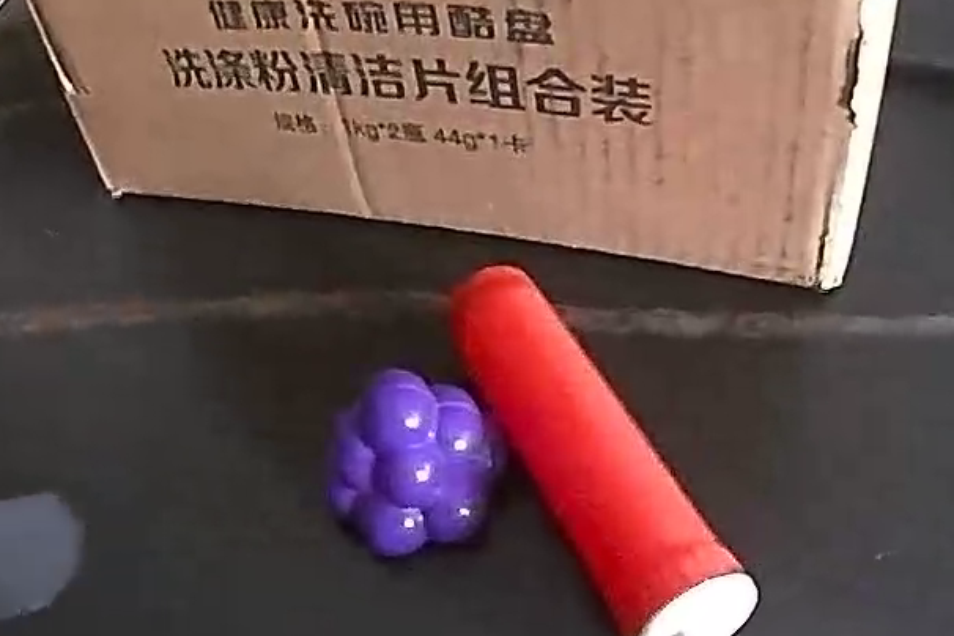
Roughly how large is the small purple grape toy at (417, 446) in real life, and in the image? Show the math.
Actual size ≈ 3.7 cm
Edges: (385, 558), (436, 384)
Apparent size = √((436 - 385)² + (558 - 384)²) = 181 px
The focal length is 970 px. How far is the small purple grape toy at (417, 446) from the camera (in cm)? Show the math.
Depth = focal length × actual size / apparent size = 970 × 3.7 / 181 = 19.8 cm
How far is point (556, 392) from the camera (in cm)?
19.9
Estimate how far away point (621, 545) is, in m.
0.177
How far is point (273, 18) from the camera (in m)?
0.210
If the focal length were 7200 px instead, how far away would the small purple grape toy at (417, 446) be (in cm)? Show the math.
Depth = focal length × actual size / apparent size = 7200 × 3.7 / 181 = 147.2 cm
